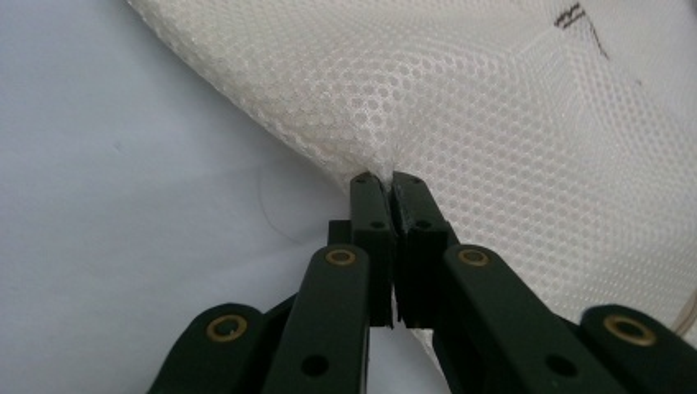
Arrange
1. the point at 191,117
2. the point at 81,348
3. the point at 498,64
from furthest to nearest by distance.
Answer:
the point at 498,64, the point at 191,117, the point at 81,348

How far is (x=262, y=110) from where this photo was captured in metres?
0.101

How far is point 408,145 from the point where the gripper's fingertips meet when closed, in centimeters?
2.3

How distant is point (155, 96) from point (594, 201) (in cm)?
18.0

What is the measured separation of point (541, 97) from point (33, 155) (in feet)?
0.601

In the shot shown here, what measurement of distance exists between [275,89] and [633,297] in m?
0.187

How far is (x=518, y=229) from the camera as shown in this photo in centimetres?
14.0

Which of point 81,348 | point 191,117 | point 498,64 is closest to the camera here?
point 81,348

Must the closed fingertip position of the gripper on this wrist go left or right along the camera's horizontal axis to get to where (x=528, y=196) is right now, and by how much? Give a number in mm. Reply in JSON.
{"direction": "right", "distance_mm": 62}

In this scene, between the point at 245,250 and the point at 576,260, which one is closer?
the point at 245,250

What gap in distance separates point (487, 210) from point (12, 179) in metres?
0.148

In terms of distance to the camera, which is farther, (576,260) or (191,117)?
(576,260)

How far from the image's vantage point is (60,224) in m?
0.095

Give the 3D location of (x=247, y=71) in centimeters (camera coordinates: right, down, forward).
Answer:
(-2.8, -3.5, 9.9)

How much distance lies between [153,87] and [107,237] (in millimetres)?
48

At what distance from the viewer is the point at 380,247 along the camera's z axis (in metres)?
0.079

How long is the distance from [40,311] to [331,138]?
8.8 cm

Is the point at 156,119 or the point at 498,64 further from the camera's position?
the point at 498,64

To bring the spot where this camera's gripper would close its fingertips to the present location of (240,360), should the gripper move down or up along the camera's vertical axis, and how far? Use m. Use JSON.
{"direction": "down", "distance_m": 0.022}

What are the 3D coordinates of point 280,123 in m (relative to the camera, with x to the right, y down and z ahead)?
(-0.020, -0.021, 0.102)

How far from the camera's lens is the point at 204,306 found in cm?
10.4

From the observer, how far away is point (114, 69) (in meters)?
0.108

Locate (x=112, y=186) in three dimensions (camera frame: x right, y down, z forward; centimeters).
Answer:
(-6.8, -0.3, 10.1)

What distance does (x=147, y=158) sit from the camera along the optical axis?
0.106 meters

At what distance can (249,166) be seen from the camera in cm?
11.7

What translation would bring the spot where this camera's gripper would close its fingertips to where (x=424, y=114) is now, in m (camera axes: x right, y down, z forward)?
(0.016, -0.030, 0.010)

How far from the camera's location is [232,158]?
11.6 centimetres
